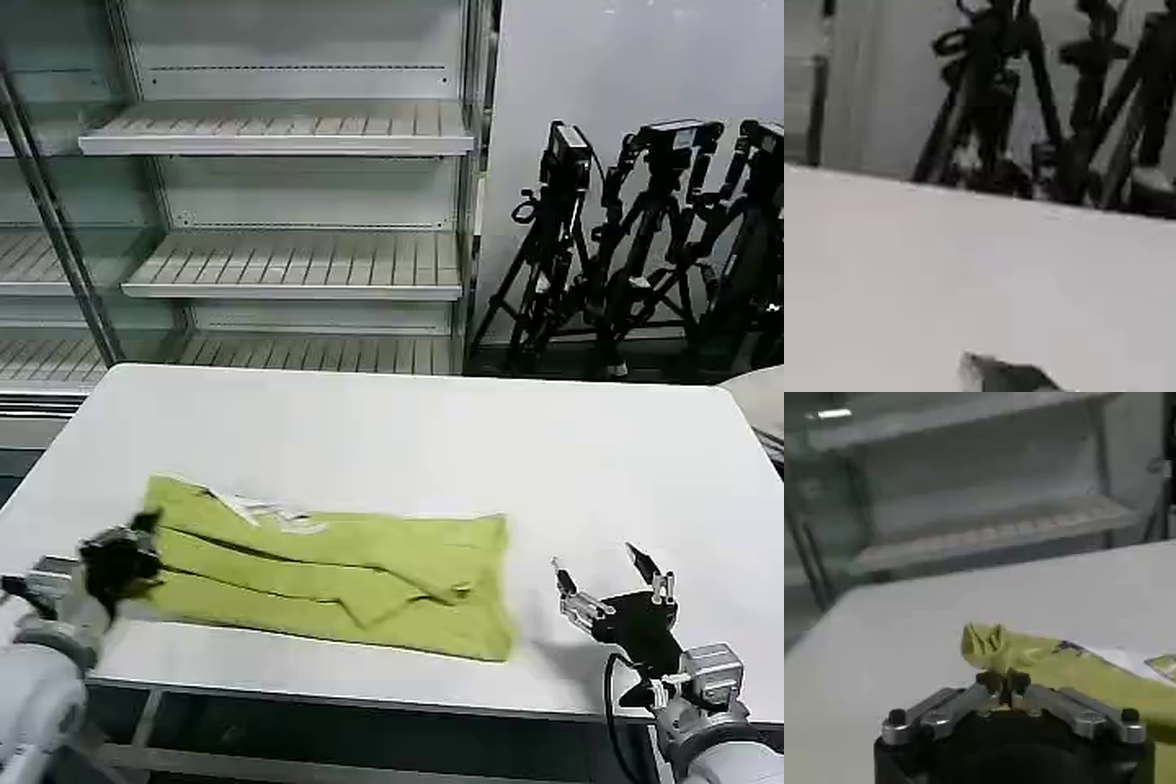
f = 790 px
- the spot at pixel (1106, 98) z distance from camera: 1.314 m
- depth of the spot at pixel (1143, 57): 1.265 m
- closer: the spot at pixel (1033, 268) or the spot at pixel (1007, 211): the spot at pixel (1033, 268)
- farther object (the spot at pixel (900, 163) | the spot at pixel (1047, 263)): the spot at pixel (900, 163)
